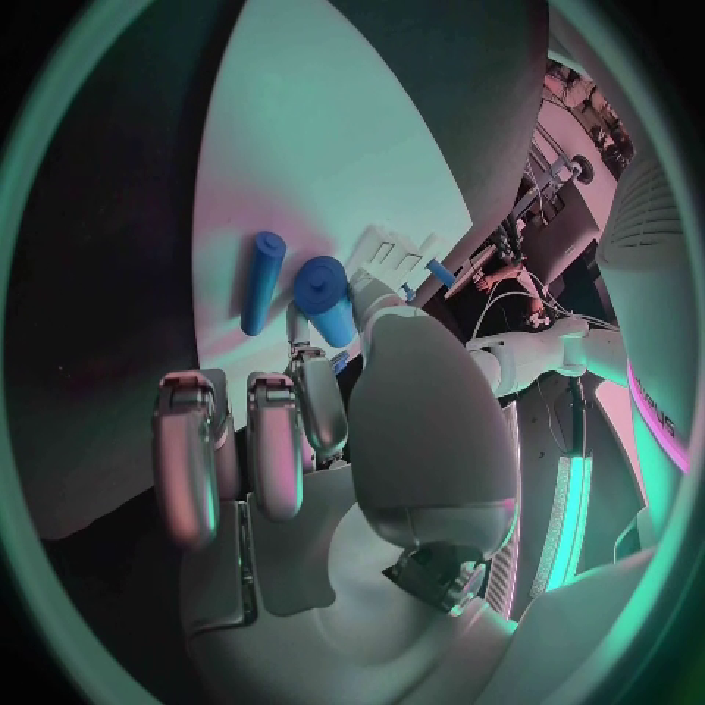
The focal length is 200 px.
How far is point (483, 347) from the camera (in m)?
0.358
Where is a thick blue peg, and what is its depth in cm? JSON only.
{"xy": [328, 301], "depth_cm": 12.0}
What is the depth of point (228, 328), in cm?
11.0
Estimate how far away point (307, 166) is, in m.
0.067
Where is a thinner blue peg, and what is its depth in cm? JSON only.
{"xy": [262, 284], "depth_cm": 8.2}
